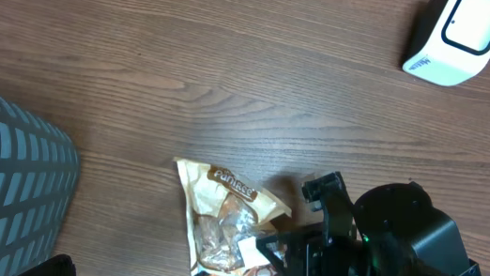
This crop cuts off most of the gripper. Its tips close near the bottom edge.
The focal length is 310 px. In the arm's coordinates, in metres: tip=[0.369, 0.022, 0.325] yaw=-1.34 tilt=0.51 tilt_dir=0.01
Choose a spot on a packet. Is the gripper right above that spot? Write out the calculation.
Packet: pixel (232, 207)
Going straight down, the gripper lands at: (203, 199)
Gap right in the image ≈ 0.038 m
Gap up in the image ≈ -0.010 m
Image right, in the arm's axes = (cos(yaw), sin(yaw)) = (cos(-1.34), sin(-1.34)) = (0.229, -0.973)
Image up, in the arm's axes = (-sin(yaw), cos(yaw)) = (0.973, 0.229)
Move = gap right × image right + gap up × image up = 0.038 × (0.229, -0.973) + (-0.010) × (0.973, 0.229) = (-0.001, -0.039) m
Goal = tip + move = (0.369, 0.022) + (-0.001, -0.039) = (0.368, -0.017) m
Length of the move = √((-0.001)² + (-0.039)²) = 0.039 m
Lined up (within 0.02 m)? 0.039 ≥ 0.02, so no
